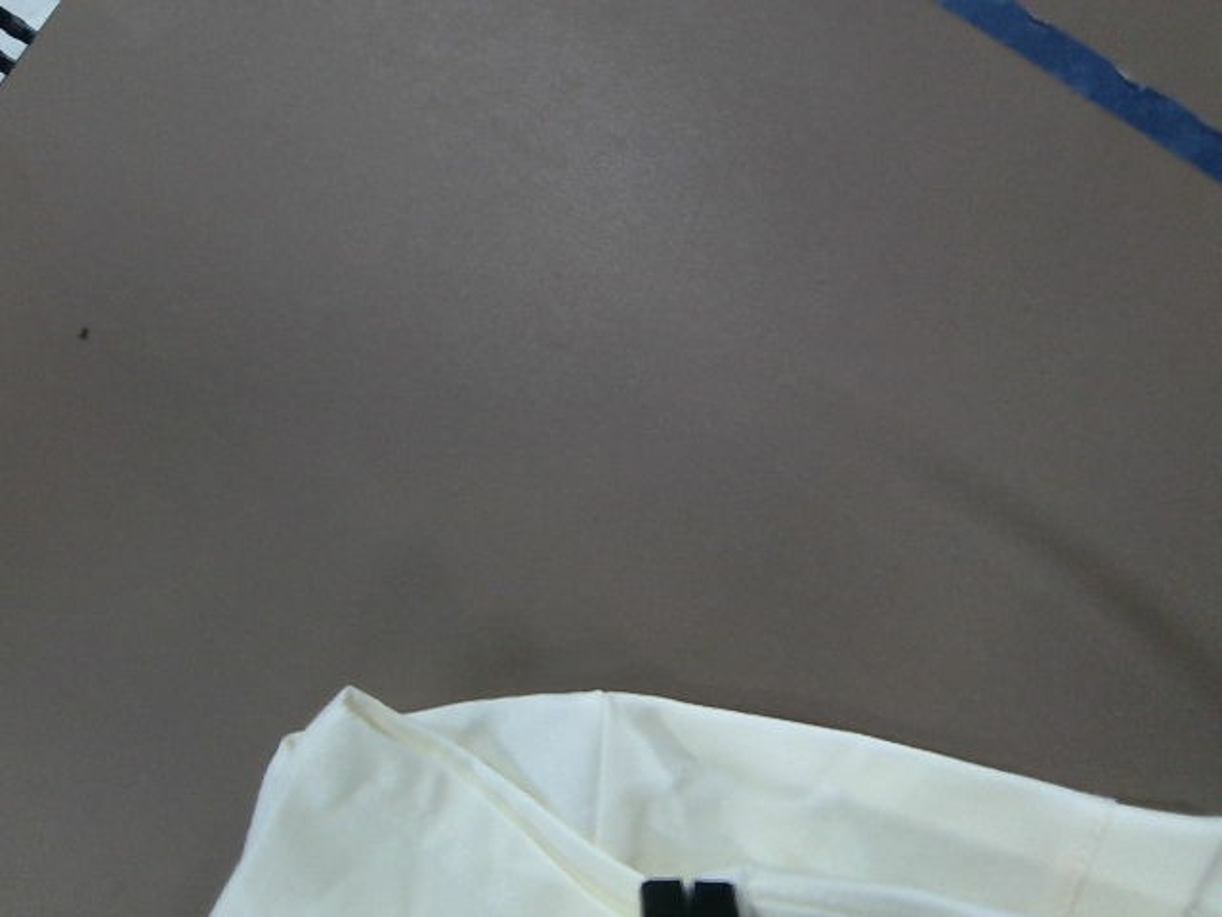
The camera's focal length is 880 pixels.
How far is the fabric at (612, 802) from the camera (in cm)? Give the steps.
Actual size ≈ 20.4 cm
Endpoints: (258, 802), (1116, 802)
Size in the image = 1116 - 258 = 858 px
Depth = focal length · actual size / size in the image = 880 · 20.4 / 858 = 20.9 cm
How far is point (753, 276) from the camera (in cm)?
22.1
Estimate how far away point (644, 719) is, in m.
0.207
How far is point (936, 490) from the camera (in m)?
0.207
